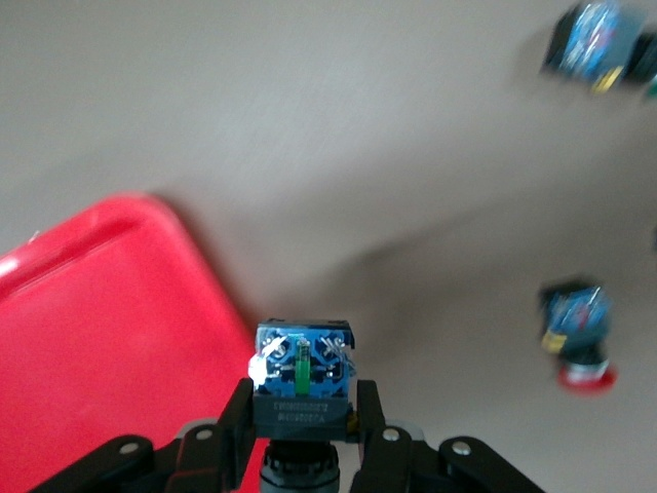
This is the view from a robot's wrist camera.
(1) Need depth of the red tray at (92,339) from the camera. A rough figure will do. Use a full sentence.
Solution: In camera coordinates, the red tray at (92,339) has a depth of 312mm.
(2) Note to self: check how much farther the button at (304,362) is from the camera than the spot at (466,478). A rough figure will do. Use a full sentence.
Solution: Relative to the camera, the button at (304,362) is deeper than the spot at (466,478) by 45mm.
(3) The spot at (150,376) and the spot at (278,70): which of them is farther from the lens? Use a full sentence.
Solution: Of the spot at (150,376) and the spot at (278,70), the more remote from the camera is the spot at (150,376).
